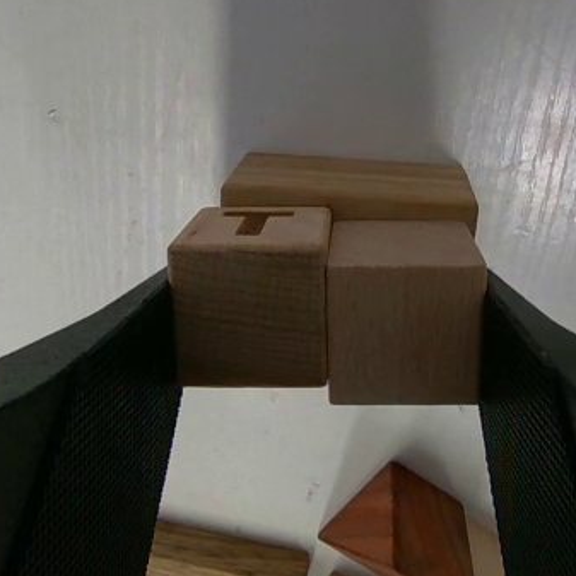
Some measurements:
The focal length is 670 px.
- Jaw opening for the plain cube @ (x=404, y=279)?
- Maybe 2.9 cm.
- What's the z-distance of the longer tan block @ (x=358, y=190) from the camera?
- 15.5 cm or so.
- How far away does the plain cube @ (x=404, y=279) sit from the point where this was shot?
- Roughly 12.5 cm.
